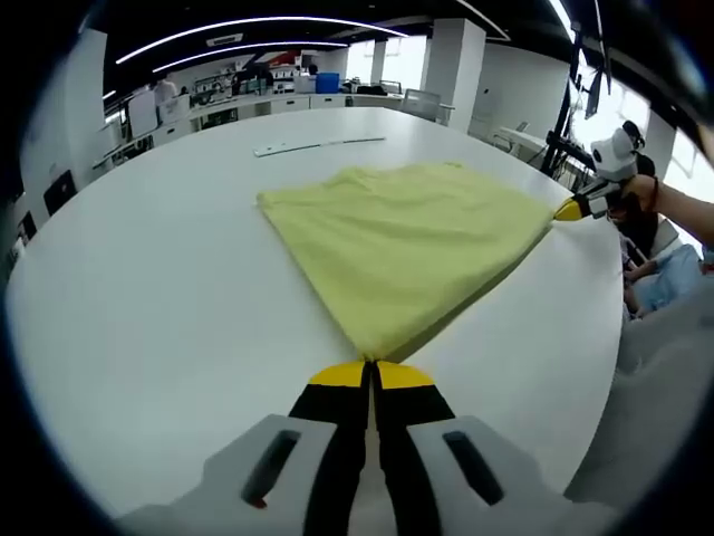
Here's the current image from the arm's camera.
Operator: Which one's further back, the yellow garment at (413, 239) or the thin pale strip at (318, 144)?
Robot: the thin pale strip
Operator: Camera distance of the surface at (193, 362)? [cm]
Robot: approximately 11.0 centimeters
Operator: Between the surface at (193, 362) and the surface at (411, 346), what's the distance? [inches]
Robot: approximately 5.5 inches
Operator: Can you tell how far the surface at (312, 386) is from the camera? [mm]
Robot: approximately 85 millimeters
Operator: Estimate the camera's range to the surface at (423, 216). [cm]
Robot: approximately 23.3 centimeters
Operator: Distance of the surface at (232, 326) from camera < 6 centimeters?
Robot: no
